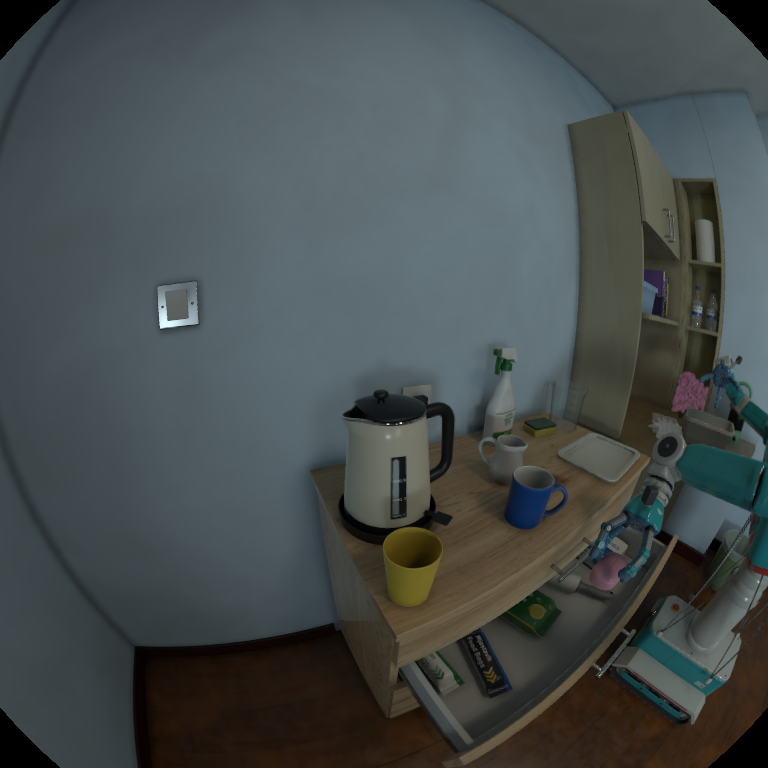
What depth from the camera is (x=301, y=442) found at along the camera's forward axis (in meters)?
0.653

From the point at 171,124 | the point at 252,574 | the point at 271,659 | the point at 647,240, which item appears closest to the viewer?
the point at 171,124

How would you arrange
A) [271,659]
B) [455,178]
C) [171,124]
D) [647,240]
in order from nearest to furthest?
1. [171,124]
2. [455,178]
3. [271,659]
4. [647,240]

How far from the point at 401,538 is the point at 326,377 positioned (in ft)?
1.247

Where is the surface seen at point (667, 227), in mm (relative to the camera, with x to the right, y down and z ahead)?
(1217, -672, 761)

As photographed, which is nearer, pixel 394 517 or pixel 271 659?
pixel 394 517

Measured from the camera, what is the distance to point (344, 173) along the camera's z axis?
0.531 m

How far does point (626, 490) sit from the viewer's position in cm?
61.1

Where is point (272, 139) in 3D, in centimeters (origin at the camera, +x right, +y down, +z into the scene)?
(-22.7, -49.8, 44.6)

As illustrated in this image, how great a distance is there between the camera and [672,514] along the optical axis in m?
1.029

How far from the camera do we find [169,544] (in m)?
0.559

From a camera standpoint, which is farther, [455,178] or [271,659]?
[271,659]

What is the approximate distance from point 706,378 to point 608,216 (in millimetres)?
655

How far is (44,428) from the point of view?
0.362 metres

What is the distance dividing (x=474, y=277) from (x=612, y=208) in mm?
676

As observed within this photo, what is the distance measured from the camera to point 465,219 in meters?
0.681

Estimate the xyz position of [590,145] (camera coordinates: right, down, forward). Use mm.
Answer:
(793, -915, 707)

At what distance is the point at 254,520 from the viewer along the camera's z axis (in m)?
0.649

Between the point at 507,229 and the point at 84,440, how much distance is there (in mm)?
1205

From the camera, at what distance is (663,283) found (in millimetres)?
953

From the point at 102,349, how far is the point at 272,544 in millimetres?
622

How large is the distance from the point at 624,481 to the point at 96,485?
126.8cm
